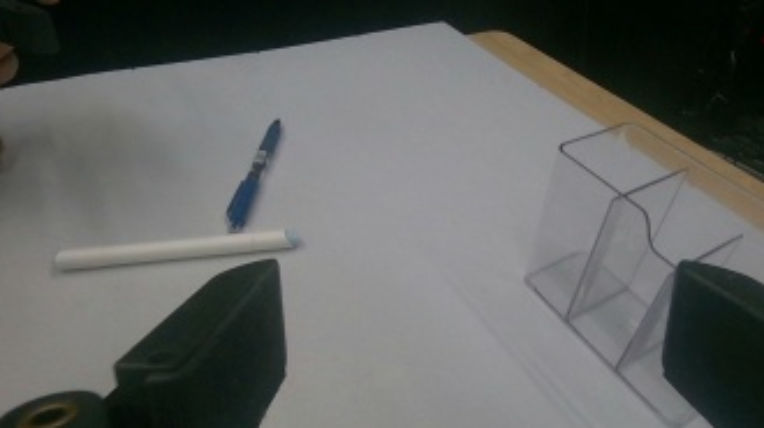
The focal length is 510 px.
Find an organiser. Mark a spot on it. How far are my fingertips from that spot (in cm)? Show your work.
Where the fingertips would meet: at (459, 283), depth ≈ 11.2 cm
Organiser: at (677, 214), depth ≈ 28.1 cm
Ahead = object depth - fingertip depth = 28.1 - 11.2 = 16.9 cm
Right of the fingertips ≈ 13.6 cm
Down from the fingertips ≈ -2.9 cm
Total distance = √(ahead² + right² + down²) = √(16.9² + 13.6² + (-2.9)²) = 21.9 cm
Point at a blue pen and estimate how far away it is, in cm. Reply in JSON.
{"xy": [239, 207], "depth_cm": 35.8}
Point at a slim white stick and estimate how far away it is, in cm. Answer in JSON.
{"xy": [96, 257], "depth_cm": 31.2}
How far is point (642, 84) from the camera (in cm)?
158.3
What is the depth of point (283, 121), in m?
0.462
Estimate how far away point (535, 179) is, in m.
0.422
